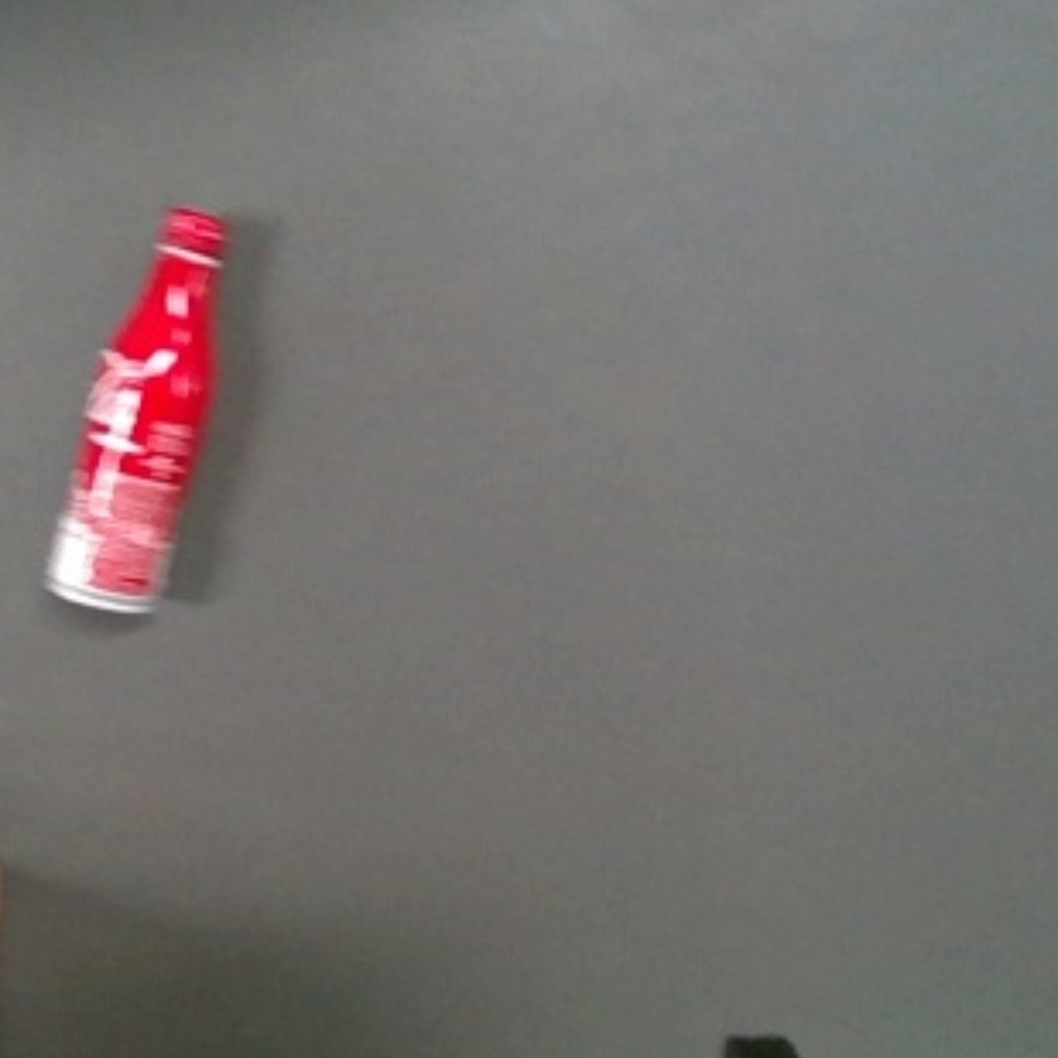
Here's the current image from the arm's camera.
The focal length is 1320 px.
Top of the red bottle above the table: 4.9 centimeters
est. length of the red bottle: 19.0 centimeters
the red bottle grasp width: 5.4 centimeters
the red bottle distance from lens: 59.9 centimeters
